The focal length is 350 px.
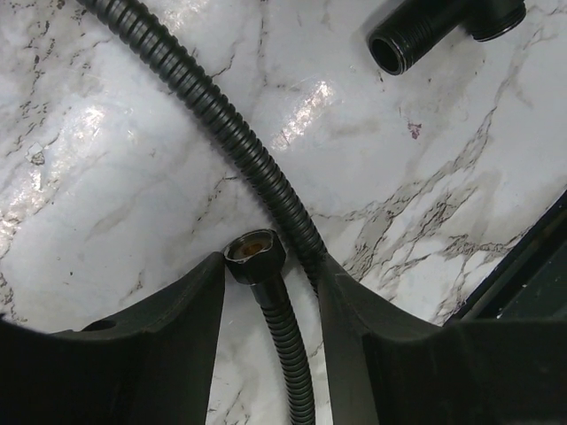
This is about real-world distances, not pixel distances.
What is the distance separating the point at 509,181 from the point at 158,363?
0.662ft

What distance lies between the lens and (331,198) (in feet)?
0.529

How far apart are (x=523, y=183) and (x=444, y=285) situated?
7.3cm

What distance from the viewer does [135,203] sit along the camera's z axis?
0.135 m

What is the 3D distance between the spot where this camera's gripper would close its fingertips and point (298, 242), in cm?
1.4

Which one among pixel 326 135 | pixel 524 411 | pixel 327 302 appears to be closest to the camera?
pixel 524 411

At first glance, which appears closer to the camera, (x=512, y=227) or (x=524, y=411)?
(x=524, y=411)

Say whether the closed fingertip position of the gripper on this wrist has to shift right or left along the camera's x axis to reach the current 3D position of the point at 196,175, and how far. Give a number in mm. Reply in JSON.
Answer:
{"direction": "left", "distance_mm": 30}

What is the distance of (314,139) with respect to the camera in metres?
0.150

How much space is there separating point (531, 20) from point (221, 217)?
6.87 inches

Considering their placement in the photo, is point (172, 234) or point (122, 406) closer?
point (122, 406)

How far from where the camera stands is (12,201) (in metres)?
0.122

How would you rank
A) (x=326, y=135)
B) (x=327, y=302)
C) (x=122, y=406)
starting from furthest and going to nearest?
(x=326, y=135) → (x=327, y=302) → (x=122, y=406)

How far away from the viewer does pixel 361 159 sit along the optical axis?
16.0 cm

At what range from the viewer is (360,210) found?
168mm

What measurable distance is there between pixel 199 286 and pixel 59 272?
2.74 inches

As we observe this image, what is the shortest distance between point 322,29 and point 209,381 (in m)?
0.137

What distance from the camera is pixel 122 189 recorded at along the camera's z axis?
13.2 centimetres

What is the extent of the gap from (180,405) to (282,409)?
0.423 feet

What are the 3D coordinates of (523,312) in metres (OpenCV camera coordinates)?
(0.162, 0.066, 0.234)

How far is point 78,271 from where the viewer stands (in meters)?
0.136

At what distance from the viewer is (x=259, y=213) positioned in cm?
15.2

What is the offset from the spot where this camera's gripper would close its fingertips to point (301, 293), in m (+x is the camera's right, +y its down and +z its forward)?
(0.014, 0.019, 0.023)

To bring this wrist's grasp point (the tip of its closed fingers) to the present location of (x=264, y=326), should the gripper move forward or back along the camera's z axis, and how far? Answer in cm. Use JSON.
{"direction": "forward", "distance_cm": 2.2}

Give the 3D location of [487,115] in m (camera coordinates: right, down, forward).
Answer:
(0.102, -0.051, 0.174)

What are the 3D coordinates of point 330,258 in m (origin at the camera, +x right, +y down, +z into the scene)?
(0.018, 0.017, 0.137)

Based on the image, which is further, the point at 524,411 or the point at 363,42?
the point at 363,42
